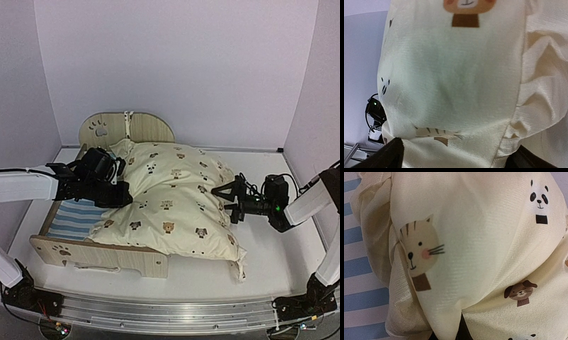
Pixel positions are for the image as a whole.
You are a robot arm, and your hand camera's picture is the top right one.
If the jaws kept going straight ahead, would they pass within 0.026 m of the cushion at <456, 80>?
no
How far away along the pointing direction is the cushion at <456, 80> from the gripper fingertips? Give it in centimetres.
0.8 cm
